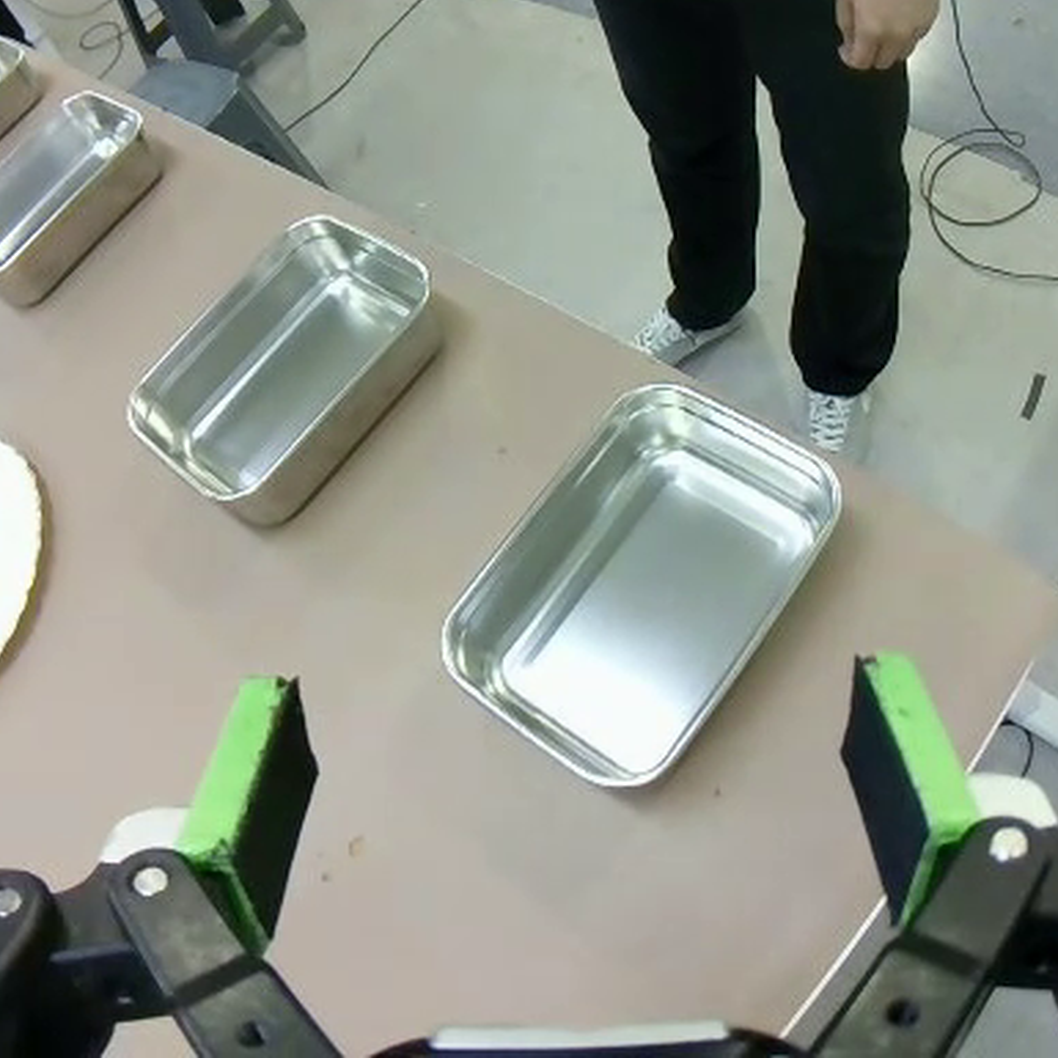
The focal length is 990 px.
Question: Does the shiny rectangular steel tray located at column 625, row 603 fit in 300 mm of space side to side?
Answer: Yes

